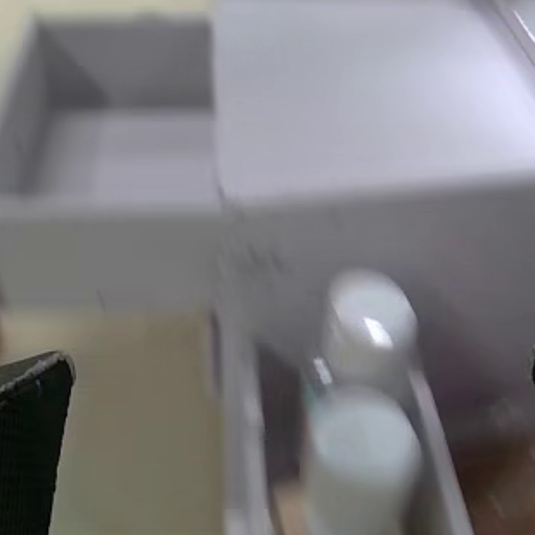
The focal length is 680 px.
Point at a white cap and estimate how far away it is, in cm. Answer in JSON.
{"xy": [366, 452], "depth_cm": 15.0}
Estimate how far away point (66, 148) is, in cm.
31.7
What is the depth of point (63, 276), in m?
0.237
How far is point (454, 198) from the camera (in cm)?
20.8
